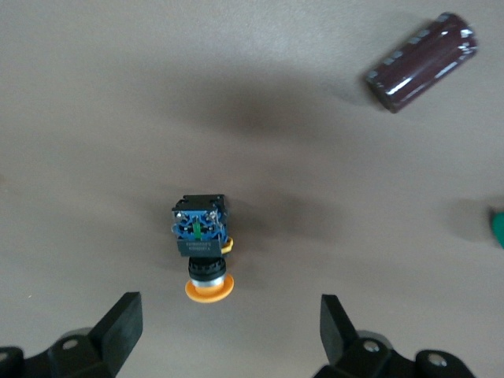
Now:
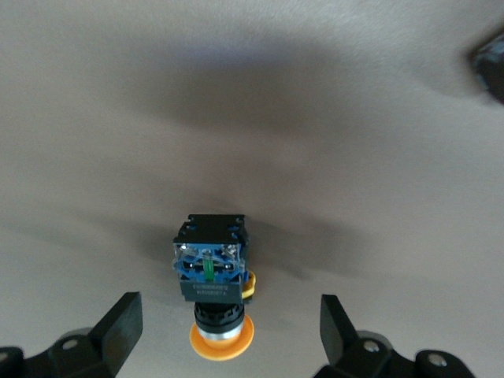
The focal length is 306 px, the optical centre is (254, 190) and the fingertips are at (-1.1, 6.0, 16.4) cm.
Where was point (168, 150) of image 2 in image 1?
[168, 143]
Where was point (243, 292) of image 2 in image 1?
[222, 248]
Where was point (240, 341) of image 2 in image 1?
[223, 288]
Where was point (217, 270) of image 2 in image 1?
[203, 231]
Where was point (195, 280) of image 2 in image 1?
[188, 239]
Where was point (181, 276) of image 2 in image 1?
[178, 237]
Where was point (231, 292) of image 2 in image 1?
[213, 247]
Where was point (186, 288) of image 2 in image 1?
[181, 246]
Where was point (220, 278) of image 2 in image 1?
[205, 237]
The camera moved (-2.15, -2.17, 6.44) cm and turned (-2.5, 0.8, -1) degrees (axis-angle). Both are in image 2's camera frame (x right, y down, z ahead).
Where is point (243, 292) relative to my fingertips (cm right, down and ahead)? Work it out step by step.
Match in image 1: (222, 248)
Lens distortion: small
With the camera's turn undone = (222, 248) rotated by (2.5, -0.8, 1) degrees = (217, 234)
Disparity in y = 234 - 292 = -58 px
Pixels from centre = 234 - 190 = 44 px
Depth = (focal length * move down - pixels from centre * move ahead) / disparity = (306 * (-2.17) - 44 * 6.44) / (-58) = (-664.02 - 283.36) / (-58) = -947.38 / (-58) = 16.3 cm
Right of the camera = (x - centre x) * depth / focal length = (243 - 254) * 16.3 / 306 = -0.6 cm
Down from the camera = (y - centre y) * depth / focal length = (292 - 190) * 16.3 / 306 = 5.4 cm
Offset = (right, down, depth) - fingertips = (-0.6, 5.4, 16.3) - (-1.1, 6.0, 16.4) = (0.5, -0.6, -0.1) cm
Between the fingers? yes
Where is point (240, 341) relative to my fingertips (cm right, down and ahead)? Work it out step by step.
Match in image 1: (223, 288)
Lens distortion: small
With the camera's turn undone = (223, 288) rotated by (2.5, -0.8, 1) degrees = (218, 273)
Disparity in y = 273 - 341 = -68 px
Pixels from centre = 273 - 190 = 83 px
Depth = (focal length * move down - pixels from centre * move ahead) / disparity = (306 * (-2.17) - 83 * 6.44) / (-68) = (-664.02 - 534.52) / (-68) = -1198.54 / (-68) = 17.6 cm
Right of the camera = (x - centre x) * depth / focal length = (240 - 254) * 17.6 / 306 = -0.8 cm
Down from the camera = (y - centre y) * depth / focal length = (341 - 190) * 17.6 / 306 = 8.7 cm
Offset = (right, down, depth) - fingertips = (-0.8, 8.7, 17.6) - (-1.1, 6.0, 16.4) = (0.3, 2.7, 1.2) cm
Between the fingers? no
